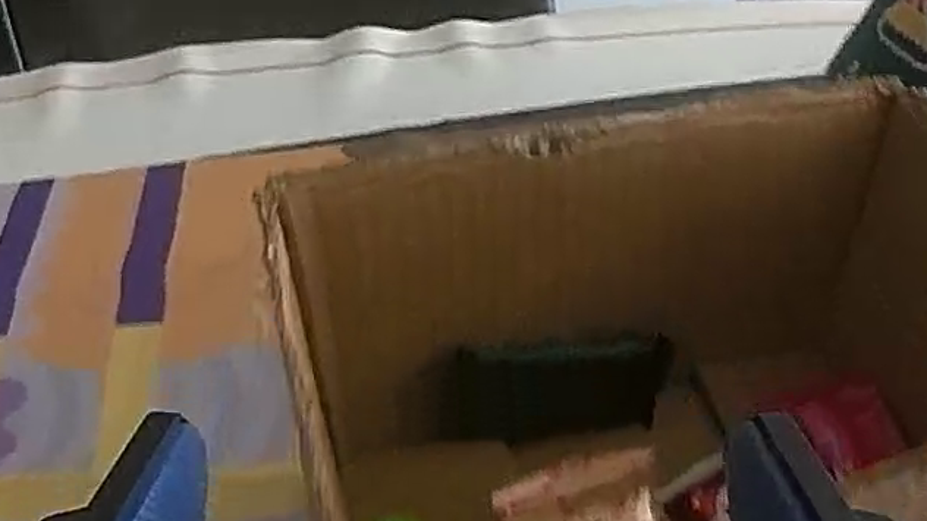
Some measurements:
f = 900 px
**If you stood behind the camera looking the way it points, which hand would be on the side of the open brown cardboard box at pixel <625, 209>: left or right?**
Right.

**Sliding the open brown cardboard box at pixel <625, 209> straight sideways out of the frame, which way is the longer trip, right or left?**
Left.

